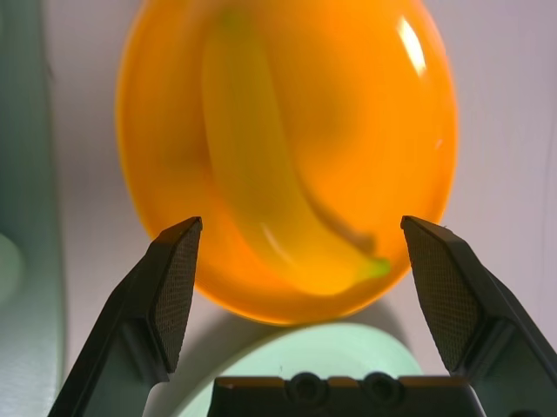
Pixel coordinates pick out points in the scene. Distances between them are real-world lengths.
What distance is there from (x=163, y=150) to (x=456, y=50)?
0.706 ft

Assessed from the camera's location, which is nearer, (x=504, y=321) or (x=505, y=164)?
(x=504, y=321)

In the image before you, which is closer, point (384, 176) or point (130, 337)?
point (130, 337)

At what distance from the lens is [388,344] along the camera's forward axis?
22.1 centimetres

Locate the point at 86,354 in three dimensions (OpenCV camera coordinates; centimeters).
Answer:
(-3.9, 3.0, 7.0)

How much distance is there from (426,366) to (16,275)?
0.26 meters

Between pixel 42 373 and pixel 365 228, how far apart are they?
0.595ft

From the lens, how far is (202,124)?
16.3cm

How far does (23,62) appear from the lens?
13.9 cm

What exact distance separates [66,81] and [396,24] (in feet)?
0.59

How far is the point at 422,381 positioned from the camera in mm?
63

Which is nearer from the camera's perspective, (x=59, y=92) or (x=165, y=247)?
(x=165, y=247)

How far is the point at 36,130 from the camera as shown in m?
0.14

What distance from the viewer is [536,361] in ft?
0.23

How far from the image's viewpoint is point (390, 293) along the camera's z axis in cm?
22.7

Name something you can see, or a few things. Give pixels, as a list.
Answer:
- yellow banana [271, 200]

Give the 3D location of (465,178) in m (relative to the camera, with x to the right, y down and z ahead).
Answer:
(0.144, -0.022, 0.256)

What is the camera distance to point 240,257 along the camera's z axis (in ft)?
0.59
